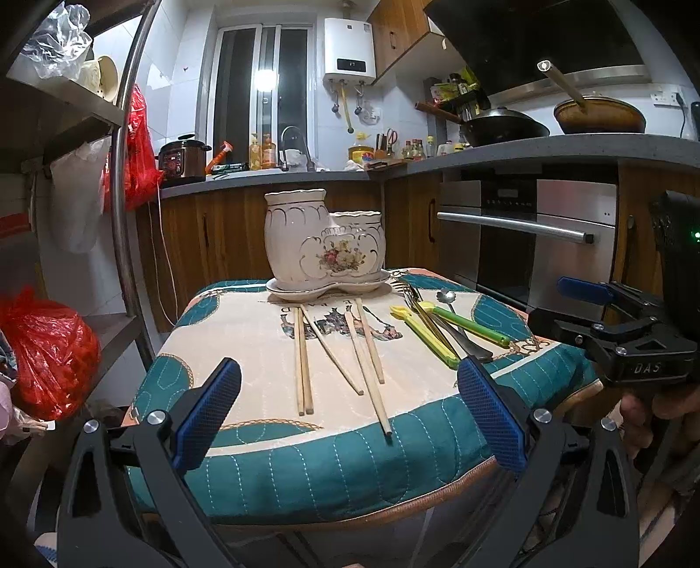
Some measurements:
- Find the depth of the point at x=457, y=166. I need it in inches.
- 26.6 inches
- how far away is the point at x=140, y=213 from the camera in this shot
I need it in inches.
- 37.5 inches
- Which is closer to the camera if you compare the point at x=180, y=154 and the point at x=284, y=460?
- the point at x=284, y=460
